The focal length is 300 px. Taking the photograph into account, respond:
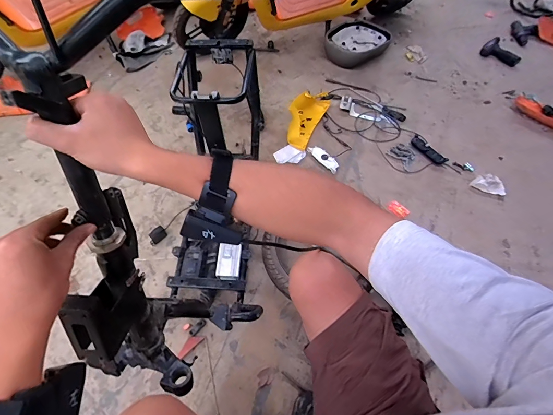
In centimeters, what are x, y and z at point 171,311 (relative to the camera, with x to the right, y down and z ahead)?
(-19.6, 19.0, 57.5)

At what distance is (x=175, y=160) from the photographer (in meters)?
0.31

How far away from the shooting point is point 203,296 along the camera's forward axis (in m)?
0.86

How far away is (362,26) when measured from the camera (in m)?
1.65

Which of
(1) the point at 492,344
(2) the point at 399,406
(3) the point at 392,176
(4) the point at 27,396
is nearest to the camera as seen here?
(1) the point at 492,344

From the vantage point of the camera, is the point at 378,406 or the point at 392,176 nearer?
the point at 378,406

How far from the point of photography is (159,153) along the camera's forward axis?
31.0 cm

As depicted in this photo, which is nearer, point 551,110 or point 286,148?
point 286,148

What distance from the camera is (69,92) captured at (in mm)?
298

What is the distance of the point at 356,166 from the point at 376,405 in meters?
0.90

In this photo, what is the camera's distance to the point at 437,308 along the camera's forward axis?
24.2cm

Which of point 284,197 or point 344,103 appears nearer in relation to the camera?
point 284,197

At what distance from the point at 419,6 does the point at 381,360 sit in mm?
2416

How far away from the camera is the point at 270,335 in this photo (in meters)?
0.89

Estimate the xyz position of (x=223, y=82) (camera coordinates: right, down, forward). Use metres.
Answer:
(-0.268, -0.631, 1.488)

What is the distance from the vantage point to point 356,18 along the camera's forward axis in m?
1.87

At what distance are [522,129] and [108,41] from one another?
2103mm

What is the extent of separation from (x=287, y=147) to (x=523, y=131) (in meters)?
1.17

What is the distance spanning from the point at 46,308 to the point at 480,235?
1.25 meters

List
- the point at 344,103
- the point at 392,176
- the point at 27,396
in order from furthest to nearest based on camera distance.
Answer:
the point at 344,103 > the point at 392,176 > the point at 27,396

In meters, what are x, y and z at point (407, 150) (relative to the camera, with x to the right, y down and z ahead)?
(0.551, -0.245, 1.289)

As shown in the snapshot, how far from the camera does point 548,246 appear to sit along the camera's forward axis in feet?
3.66

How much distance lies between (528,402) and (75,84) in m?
0.46
